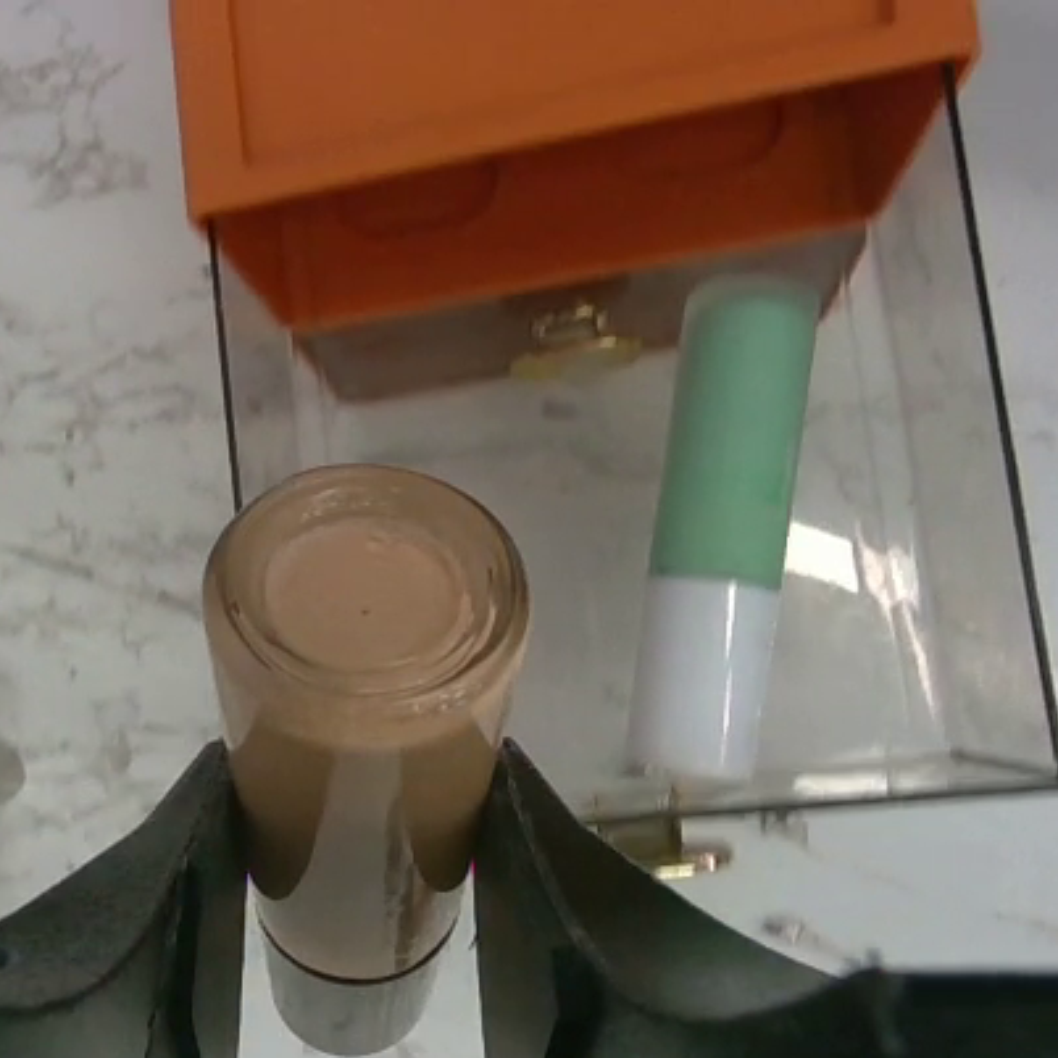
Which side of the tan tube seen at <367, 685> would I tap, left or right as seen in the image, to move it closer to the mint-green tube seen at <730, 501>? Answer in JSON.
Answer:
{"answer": "left"}
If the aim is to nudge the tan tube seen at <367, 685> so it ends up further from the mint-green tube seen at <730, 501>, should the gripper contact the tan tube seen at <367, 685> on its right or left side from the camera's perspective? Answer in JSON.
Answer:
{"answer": "right"}
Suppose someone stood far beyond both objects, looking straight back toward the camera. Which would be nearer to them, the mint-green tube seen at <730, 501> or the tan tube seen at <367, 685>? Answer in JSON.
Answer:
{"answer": "the mint-green tube"}
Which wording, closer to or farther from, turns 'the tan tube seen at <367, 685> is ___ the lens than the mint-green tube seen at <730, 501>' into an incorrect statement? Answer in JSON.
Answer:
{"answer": "farther from"}
